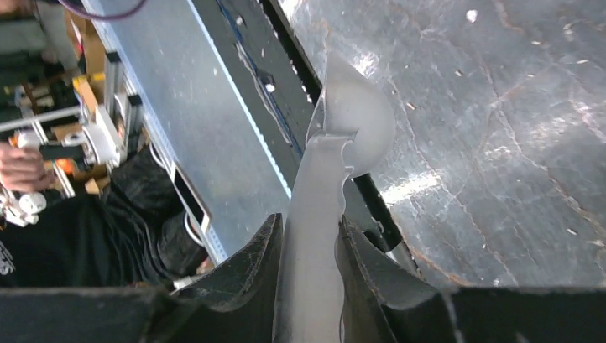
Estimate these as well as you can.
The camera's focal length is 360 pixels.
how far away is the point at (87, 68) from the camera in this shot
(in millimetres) Looks like 2952 millimetres.
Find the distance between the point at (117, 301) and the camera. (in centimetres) The depth is 3 centimetres.
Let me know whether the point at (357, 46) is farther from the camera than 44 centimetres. No.
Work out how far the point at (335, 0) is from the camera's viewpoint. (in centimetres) Somewhere near 30 centimetres.
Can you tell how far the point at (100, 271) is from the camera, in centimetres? Depth: 102 centimetres.
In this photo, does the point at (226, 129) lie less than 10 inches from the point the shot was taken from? No.
